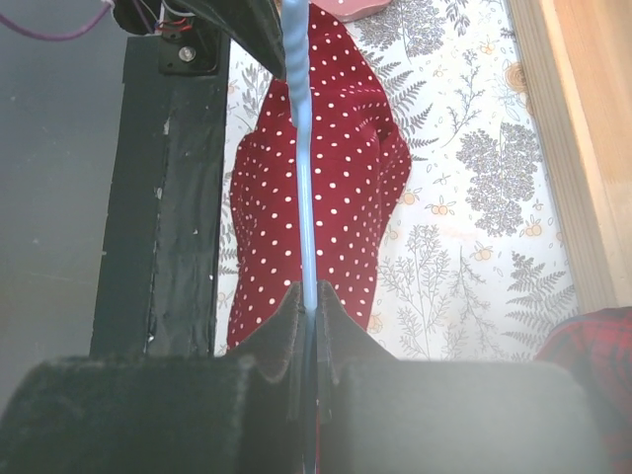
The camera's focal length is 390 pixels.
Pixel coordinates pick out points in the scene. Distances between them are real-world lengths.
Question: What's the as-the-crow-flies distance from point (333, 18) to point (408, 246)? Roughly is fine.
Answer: 0.22 metres

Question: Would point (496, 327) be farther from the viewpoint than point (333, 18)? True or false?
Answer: true

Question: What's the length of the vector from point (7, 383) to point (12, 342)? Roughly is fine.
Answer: 0.04 metres

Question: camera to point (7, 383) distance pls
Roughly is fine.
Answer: 0.37 metres

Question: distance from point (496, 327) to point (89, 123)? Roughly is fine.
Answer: 0.49 metres

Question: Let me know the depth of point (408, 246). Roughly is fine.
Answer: 0.39 metres

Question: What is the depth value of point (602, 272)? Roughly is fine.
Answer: 0.34 metres

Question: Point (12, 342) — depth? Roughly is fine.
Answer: 0.38 metres

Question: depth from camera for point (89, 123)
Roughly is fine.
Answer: 0.44 metres

